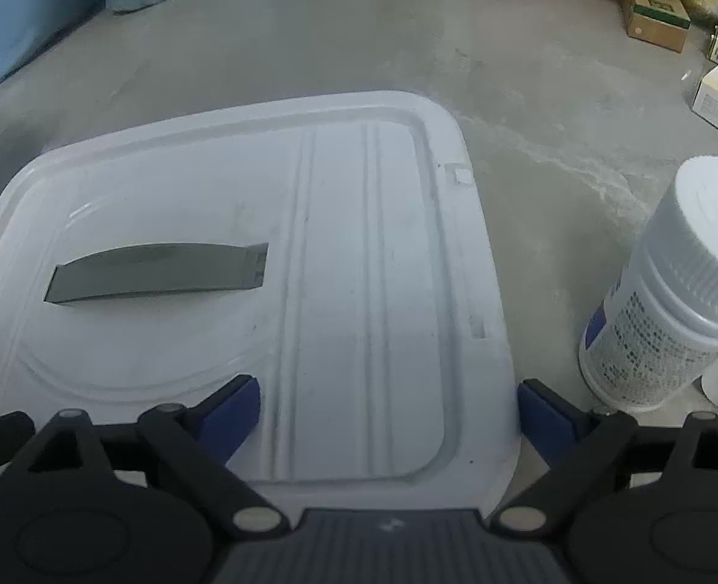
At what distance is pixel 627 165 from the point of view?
21.6 centimetres

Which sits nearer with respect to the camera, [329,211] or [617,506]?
[617,506]

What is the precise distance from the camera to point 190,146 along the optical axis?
243 mm

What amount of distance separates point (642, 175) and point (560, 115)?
0.212ft

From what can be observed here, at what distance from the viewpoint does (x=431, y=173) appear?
18.8 centimetres

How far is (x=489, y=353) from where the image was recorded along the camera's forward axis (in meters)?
0.14

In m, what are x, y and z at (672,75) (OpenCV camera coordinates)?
(0.249, -0.175, 0.269)

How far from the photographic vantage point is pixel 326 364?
15.1cm

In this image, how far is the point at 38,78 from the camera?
0.41 metres

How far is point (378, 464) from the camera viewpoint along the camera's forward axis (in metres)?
0.13

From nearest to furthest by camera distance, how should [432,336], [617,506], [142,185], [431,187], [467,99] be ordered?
[617,506]
[432,336]
[431,187]
[142,185]
[467,99]

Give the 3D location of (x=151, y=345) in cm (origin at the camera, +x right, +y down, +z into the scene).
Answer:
(-8.2, 2.1, 16.6)

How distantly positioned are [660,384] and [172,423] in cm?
13.5

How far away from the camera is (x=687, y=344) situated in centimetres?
9.4

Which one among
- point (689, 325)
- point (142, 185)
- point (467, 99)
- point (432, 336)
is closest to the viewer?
point (689, 325)

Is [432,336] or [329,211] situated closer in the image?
[432,336]

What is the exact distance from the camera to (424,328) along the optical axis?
156mm

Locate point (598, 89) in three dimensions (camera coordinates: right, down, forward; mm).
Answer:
(162, -140, 259)

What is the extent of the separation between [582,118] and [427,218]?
0.15m

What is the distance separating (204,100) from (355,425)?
0.26 m

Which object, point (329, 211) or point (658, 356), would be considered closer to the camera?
point (658, 356)

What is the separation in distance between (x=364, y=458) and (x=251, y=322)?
0.211ft

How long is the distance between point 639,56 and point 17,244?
480 millimetres
